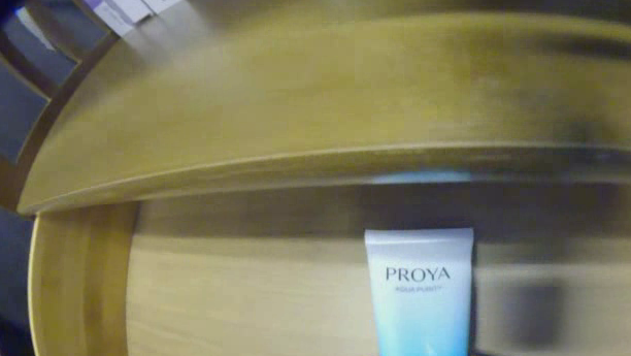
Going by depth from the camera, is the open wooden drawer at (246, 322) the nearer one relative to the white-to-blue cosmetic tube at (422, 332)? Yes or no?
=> No
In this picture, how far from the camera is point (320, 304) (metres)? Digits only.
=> 0.164
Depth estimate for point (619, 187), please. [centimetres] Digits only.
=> 11.7
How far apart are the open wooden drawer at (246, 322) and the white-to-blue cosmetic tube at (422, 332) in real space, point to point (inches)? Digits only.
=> 4.5
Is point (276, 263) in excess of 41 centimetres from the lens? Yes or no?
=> No
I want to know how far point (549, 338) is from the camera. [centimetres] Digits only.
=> 10.3
